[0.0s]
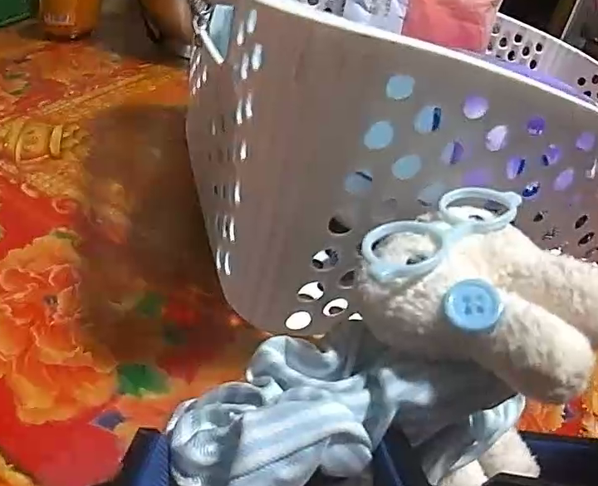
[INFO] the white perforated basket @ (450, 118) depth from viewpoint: 12.7 centimetres
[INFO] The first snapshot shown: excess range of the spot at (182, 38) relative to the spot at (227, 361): 21.6 centimetres
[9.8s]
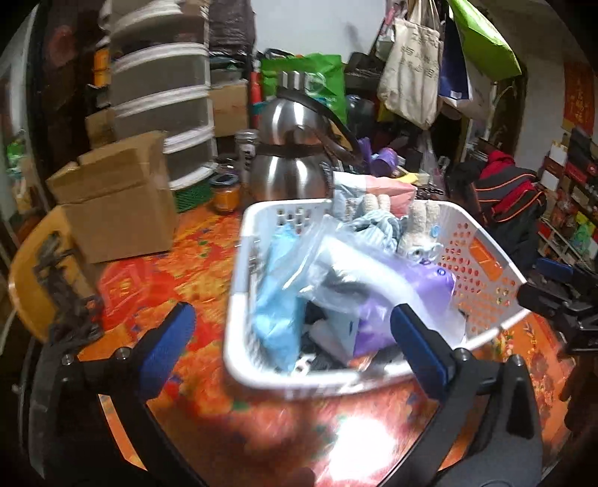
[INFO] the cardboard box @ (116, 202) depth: 28.8 centimetres
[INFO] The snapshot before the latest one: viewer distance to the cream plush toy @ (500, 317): 10.0 centimetres
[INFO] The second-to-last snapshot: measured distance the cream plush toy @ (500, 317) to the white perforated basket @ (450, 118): 5.5 centimetres
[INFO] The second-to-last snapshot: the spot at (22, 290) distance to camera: 18.2 centimetres
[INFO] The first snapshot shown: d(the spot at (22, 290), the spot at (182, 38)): 29.0 centimetres
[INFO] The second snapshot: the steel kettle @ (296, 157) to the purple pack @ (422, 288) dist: 27.2 centimetres
